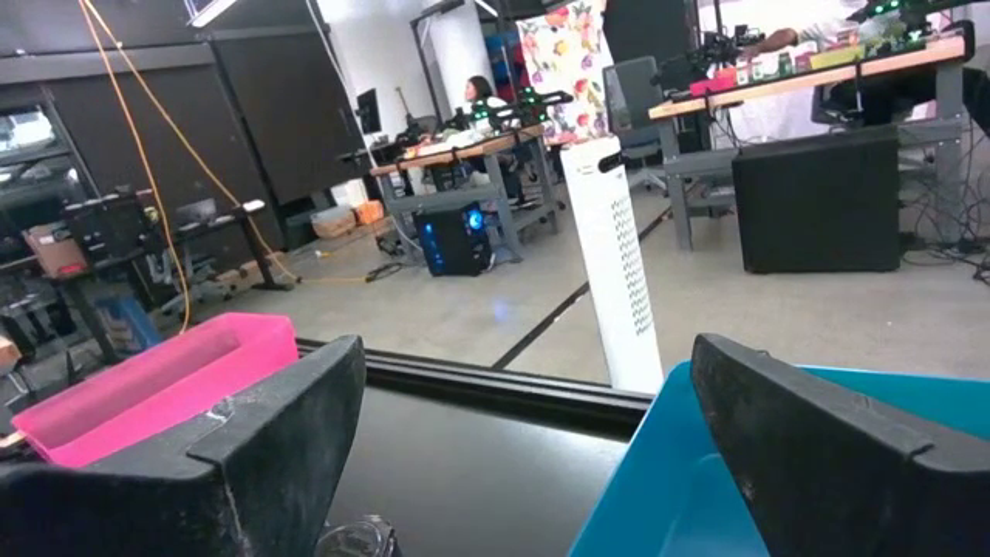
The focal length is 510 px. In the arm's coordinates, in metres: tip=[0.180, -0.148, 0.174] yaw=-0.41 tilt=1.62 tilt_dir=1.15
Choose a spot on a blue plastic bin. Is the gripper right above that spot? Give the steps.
Blue plastic bin: pixel (672, 512)
Spot straight below the gripper: below the picture
Error right in the picture ≈ 0.049 m
Error up in the picture ≈ 0.130 m
Picture right, in the arm's axes = (cos(yaw), sin(yaw)) = (cos(-0.41), sin(-0.41)) = (0.917, -0.399)
Picture up, in the arm's axes = (-sin(yaw), cos(yaw)) = (0.399, 0.917)
Move = error right * picture right + error up * picture up = 0.049 * (0.917, -0.399) + 0.130 * (0.399, 0.917) = (0.097, 0.100) m
New position = tip + move = (0.180, -0.148) + (0.097, 0.100) = (0.277, -0.048) m
Distance to move = sqrt(0.097^2 + 0.100^2) = 0.139 m
Lined up (within 0.02 m)? 0.139 >= 0.02, so no
